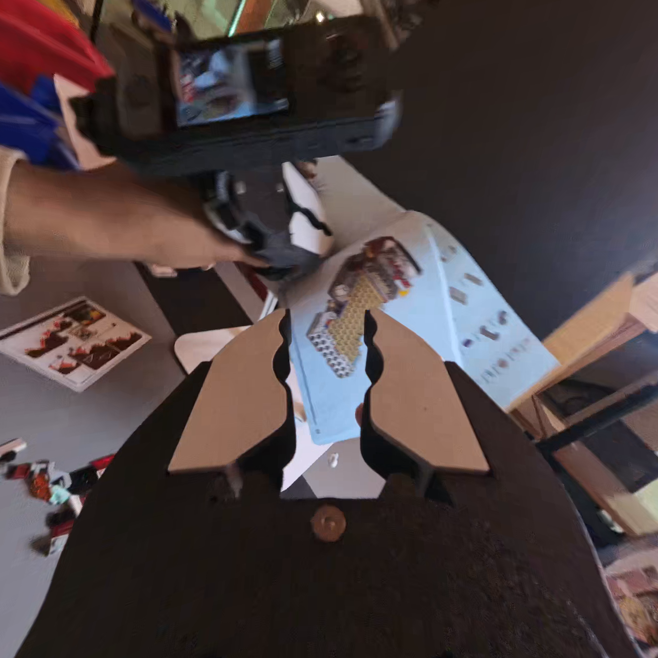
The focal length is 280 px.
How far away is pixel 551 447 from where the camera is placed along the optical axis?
1101mm

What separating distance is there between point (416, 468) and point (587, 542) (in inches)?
1.21

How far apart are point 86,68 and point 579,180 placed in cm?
75.8

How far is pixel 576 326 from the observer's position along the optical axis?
21.9 cm

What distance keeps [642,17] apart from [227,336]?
502 mm

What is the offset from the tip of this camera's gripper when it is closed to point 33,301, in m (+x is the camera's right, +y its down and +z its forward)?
(-0.295, -0.019, 0.132)

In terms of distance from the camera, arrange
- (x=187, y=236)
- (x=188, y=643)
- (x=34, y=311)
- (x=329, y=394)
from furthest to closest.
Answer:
(x=34, y=311)
(x=329, y=394)
(x=187, y=236)
(x=188, y=643)

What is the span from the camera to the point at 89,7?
3747 mm

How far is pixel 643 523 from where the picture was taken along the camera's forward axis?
1271mm

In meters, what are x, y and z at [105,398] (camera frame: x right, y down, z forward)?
(-0.208, 0.064, 0.256)

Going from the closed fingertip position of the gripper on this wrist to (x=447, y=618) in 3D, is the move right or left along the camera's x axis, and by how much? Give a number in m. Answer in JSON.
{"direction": "right", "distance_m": 0.017}

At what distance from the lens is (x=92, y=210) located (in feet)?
0.449

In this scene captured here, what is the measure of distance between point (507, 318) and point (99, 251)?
0.902 ft

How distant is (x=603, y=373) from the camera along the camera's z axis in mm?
3230

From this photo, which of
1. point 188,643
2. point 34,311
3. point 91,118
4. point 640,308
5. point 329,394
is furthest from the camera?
point 640,308

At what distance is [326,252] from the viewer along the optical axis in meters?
0.233

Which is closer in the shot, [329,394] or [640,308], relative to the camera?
[329,394]

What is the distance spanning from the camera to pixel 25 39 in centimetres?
43.2

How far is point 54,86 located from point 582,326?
739mm

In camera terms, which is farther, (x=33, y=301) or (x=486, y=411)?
(x=33, y=301)

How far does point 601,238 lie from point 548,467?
24.4cm

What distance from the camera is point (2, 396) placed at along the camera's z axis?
0.213m

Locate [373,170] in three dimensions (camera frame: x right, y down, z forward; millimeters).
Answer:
(41, -148, 258)

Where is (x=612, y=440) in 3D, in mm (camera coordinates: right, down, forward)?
(1745, 685, 1700)

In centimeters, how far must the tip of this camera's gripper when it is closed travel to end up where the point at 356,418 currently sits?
10.3

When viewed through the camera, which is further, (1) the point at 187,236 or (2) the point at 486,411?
(1) the point at 187,236

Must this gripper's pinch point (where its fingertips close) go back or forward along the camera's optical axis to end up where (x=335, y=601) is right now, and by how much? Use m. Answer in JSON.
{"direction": "back", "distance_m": 0.103}
